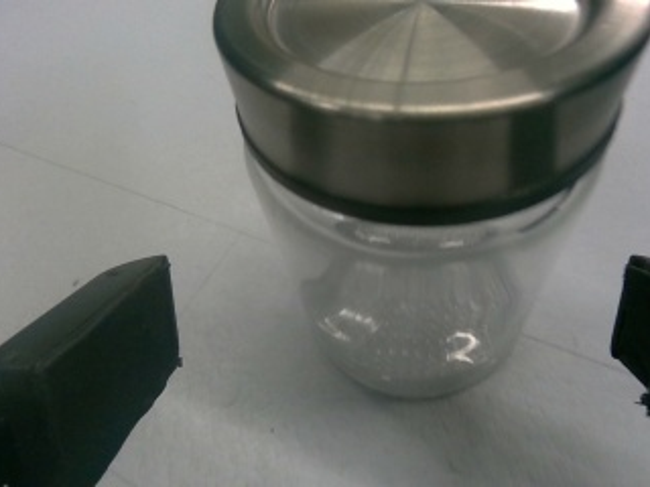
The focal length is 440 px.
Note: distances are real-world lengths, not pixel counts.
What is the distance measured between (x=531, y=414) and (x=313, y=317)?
75mm

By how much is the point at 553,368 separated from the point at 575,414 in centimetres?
1.5

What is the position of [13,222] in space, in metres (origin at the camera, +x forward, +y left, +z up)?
(0.209, 0.141, 0.010)

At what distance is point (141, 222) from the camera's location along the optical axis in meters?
0.197

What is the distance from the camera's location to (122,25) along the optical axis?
30.6 centimetres

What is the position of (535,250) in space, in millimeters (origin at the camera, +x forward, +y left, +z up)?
(156, -77, -3)

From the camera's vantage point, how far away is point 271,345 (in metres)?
0.154

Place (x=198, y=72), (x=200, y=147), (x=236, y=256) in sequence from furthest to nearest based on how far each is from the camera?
(x=198, y=72) > (x=200, y=147) > (x=236, y=256)

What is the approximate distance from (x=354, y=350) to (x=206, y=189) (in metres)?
0.104

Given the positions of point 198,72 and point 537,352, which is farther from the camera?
point 198,72

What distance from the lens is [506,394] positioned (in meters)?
0.132

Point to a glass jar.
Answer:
(431, 203)

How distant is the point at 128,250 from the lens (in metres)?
0.189

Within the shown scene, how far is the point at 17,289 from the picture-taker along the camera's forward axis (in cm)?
18.6

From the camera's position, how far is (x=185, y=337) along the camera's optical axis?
0.528 feet

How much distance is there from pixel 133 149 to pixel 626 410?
0.764 feet

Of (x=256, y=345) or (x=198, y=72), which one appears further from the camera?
(x=198, y=72)

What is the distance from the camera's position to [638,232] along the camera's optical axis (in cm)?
15.6

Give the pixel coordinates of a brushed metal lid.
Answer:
(435,61)
